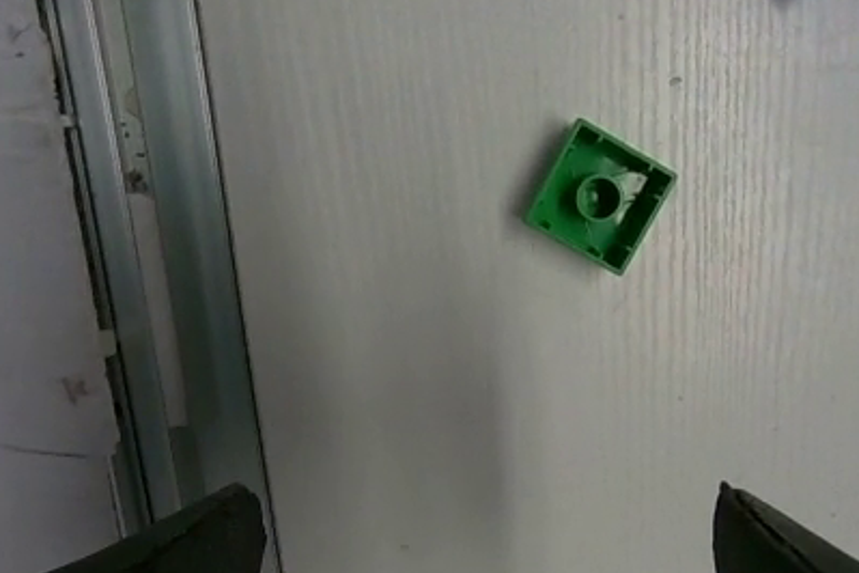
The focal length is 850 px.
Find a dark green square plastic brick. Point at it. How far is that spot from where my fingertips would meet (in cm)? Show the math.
Where the fingertips would meet: at (485, 505), depth ≈ 14.9 cm
Dark green square plastic brick: at (603, 192), depth ≈ 23.9 cm
Forward = object depth - fingertip depth = 23.9 - 14.9 = 9.0 cm
Right of the fingertips ≈ 3.0 cm
Down from the fingertips ≈ -7.8 cm
Total distance = √(forward² + right² + down²) = √(9.0² + 3.0² + (-7.8)²) = 12.3 cm
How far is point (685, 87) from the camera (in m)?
0.246
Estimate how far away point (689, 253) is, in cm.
25.9
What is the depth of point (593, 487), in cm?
27.8
